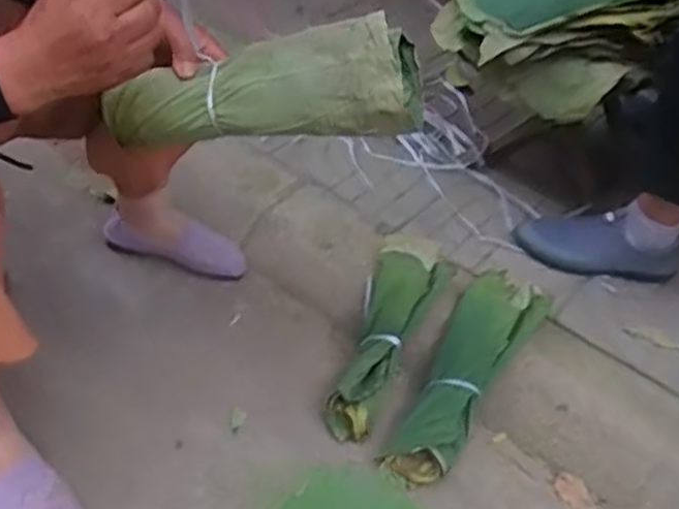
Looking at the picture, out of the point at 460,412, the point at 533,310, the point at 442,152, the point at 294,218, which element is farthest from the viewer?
the point at 442,152

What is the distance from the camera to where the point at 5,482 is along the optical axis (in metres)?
0.856

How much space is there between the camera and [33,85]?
0.650 m

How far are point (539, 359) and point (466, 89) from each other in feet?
2.474

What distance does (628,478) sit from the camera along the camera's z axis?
40.94 inches

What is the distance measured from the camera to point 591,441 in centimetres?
106.8

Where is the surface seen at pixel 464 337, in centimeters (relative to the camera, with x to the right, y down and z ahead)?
(18.3, 12.2, 110.9)

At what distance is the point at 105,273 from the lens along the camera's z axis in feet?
4.016

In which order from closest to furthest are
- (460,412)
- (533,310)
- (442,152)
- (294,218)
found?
(460,412)
(533,310)
(294,218)
(442,152)

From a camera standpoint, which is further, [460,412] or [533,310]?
[533,310]

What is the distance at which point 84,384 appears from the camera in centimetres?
111.8

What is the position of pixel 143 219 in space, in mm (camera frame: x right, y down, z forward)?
(-318, -57, 1197)

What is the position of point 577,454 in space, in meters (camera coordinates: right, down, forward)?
(0.335, 0.284, 1.067)

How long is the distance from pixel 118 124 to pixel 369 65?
289mm

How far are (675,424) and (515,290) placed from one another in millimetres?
289

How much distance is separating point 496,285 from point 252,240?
0.417 metres

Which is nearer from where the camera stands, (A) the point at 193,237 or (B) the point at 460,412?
(B) the point at 460,412

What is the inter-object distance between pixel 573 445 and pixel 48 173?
1.027m

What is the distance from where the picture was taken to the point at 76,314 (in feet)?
3.878

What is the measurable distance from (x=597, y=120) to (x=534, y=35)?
47.4 cm

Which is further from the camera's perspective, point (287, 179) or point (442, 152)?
point (442, 152)

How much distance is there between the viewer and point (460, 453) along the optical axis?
3.413 feet

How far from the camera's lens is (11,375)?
1105 mm
